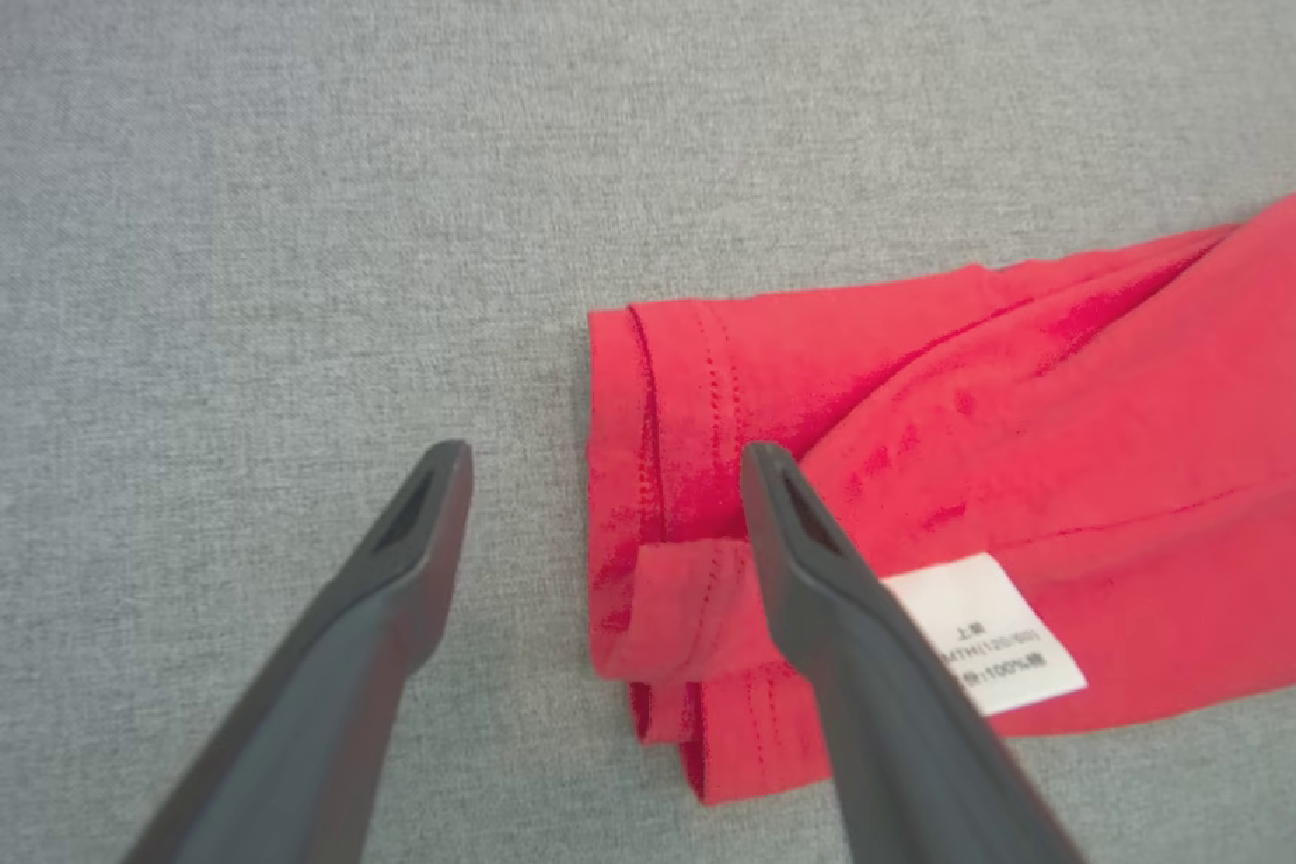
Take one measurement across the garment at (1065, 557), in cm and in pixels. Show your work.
Real size ≈ 11.6 cm
Edges: (1012, 266), (1096, 728)
Size in pixels = sqrt((1096 - 1012)^2 + (728 - 266)^2) = 470 px
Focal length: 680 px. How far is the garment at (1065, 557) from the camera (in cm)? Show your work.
Distance from the camera = focal length * real size / size in pixels = 680 * 11.6 / 470 = 16.8 cm
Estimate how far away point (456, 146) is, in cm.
17.1
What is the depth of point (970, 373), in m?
0.154
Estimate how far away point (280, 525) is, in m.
0.150
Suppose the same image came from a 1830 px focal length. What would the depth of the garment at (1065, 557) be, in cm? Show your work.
Distance from the camera = focal length * real size / size in pixels = 1830 * 11.6 / 470 = 45.2 cm
